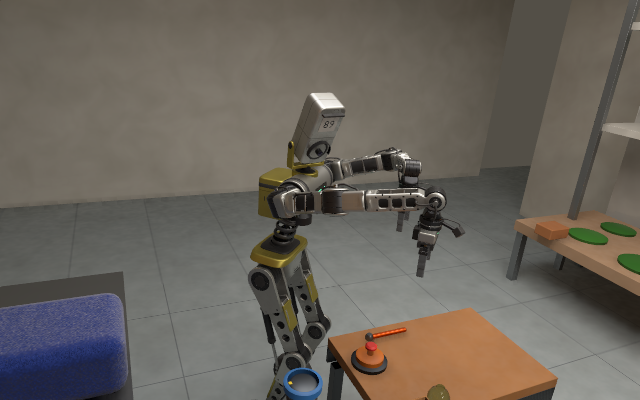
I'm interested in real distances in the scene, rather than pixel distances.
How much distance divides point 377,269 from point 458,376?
7.550 ft

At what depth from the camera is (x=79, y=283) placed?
231.8cm

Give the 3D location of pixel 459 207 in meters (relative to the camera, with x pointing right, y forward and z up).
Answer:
(1.569, 5.205, -0.084)

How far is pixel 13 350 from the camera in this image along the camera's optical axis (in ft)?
4.905

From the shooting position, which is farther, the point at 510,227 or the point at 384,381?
the point at 510,227

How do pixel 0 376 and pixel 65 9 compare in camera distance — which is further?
pixel 65 9

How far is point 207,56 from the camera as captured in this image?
14.715 ft

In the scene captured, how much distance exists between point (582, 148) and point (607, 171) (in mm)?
328

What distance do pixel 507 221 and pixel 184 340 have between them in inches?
141.75

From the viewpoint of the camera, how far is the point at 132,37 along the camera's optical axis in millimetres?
4172

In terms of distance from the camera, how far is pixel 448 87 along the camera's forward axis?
5.749 m

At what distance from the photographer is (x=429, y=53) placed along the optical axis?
5.469 m

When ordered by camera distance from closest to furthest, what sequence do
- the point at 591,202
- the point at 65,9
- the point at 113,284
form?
1. the point at 113,284
2. the point at 65,9
3. the point at 591,202

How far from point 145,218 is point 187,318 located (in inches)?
65.80

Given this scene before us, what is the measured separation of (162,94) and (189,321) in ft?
8.078

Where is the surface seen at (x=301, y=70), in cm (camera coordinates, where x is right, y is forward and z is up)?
(-19.6, 491.3, 137.5)

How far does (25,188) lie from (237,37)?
7.963 feet

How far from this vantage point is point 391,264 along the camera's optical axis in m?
3.795

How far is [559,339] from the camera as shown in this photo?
118.20 inches

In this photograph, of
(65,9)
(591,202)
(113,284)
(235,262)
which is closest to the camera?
(113,284)

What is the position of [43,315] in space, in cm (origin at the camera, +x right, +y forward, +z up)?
(-100.1, 167.5, -41.8)

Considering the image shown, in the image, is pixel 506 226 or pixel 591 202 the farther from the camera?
pixel 506 226

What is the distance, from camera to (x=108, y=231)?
396.0 centimetres
